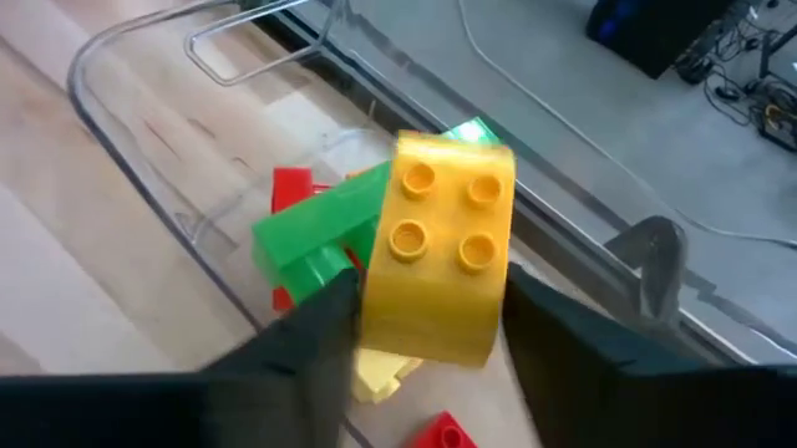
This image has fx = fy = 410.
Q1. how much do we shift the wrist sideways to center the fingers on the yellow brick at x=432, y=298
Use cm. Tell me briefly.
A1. Close to 0.2 cm left.

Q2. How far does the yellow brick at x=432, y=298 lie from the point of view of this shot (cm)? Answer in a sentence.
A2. It's about 9.5 cm away.

